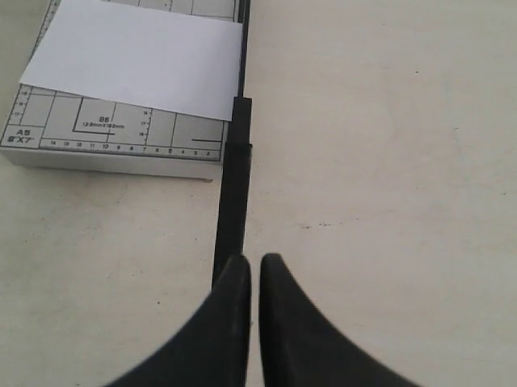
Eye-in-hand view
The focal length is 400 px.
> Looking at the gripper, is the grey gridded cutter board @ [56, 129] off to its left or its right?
Left.
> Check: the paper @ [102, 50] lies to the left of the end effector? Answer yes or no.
Yes.
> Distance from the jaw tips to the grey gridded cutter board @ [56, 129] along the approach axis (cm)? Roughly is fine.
22 centimeters.
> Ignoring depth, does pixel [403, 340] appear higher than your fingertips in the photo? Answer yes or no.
No.
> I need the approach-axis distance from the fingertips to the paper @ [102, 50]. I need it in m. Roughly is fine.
0.28 meters.
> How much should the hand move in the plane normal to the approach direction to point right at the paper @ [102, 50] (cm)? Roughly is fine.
Left by 13 centimeters, up by 5 centimeters.
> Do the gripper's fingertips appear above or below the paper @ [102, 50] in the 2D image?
Below.
